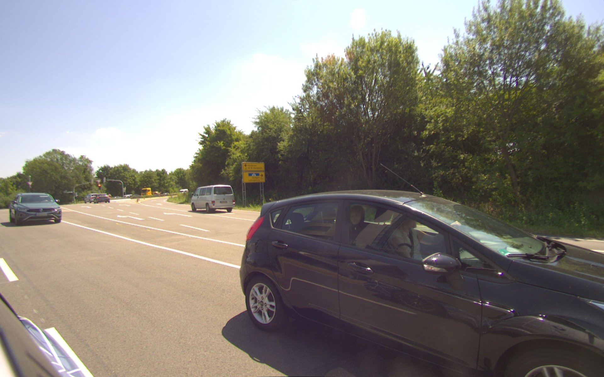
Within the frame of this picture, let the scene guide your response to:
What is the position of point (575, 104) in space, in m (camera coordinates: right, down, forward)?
(11.44, -3.31, 12.92)

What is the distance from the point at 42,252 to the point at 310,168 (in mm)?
21919

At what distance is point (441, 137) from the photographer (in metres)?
17.9

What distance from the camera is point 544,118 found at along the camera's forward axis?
54.3ft

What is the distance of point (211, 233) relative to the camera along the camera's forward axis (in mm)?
11065

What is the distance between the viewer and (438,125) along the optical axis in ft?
57.7

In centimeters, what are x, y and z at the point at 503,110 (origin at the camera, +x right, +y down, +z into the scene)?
(1032, -376, 1570)

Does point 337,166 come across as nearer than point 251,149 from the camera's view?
Yes

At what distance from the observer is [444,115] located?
50.1 ft

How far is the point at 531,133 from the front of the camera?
574 inches

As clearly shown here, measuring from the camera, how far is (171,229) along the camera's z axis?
12478 millimetres

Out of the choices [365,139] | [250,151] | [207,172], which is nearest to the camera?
[365,139]

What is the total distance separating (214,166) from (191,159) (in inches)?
892

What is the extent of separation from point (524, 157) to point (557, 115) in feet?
9.07

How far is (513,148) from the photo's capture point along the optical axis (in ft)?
52.6

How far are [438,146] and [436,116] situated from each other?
181 cm

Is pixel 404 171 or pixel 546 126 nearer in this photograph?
pixel 546 126

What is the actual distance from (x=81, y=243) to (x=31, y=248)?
119cm

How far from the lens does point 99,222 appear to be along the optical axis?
16.1 meters

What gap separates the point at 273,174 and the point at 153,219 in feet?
53.3

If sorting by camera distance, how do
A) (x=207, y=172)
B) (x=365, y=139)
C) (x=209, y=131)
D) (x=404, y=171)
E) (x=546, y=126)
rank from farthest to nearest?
(x=207, y=172) > (x=209, y=131) > (x=365, y=139) > (x=404, y=171) > (x=546, y=126)

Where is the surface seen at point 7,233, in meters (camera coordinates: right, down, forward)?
(-11.35, 1.74, 12.27)

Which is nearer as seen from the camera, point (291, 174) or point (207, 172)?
point (291, 174)
